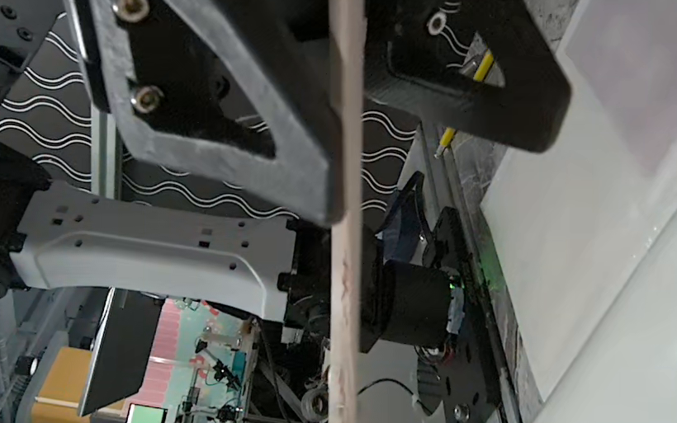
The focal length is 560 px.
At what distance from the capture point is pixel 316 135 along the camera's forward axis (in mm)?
91

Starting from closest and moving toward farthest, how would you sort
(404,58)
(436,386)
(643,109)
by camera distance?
(404,58)
(643,109)
(436,386)

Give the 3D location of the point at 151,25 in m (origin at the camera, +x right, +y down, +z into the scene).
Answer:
(-0.041, -0.039, 0.123)

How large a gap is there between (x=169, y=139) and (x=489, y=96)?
0.074 m

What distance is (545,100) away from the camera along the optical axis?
109 mm

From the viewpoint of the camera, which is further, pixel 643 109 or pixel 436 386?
pixel 436 386

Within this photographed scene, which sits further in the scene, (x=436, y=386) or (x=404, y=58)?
(x=436, y=386)

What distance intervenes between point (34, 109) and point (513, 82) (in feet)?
2.358

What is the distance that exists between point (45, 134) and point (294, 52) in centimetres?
72.3

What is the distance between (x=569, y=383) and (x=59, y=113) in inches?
25.95

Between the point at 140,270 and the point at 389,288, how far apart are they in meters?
0.189

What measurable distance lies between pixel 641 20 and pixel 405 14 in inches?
7.85

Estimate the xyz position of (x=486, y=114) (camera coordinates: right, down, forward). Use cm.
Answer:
(3.4, -2.1, 12.4)

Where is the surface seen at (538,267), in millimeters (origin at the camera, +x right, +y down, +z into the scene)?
(126, 32, 345)

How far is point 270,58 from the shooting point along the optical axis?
0.308 ft

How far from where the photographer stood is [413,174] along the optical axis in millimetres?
666

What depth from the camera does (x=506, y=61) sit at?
11.4 centimetres

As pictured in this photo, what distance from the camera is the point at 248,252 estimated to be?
0.419 m

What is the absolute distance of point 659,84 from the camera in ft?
0.860

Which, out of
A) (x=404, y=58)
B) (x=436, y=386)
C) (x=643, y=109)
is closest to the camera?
(x=404, y=58)

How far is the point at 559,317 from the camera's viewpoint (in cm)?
30.9

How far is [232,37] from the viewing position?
96 mm
